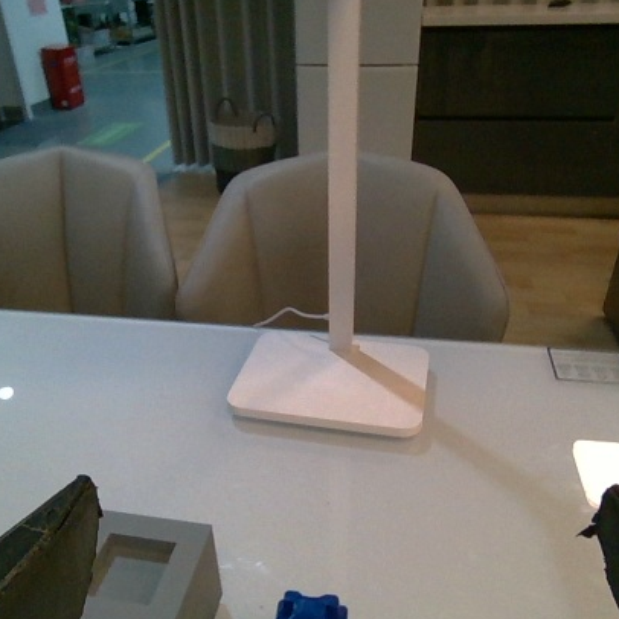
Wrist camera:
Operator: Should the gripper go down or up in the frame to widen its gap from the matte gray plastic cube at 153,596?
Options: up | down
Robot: up
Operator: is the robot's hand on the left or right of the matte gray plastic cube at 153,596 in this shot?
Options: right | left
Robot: right
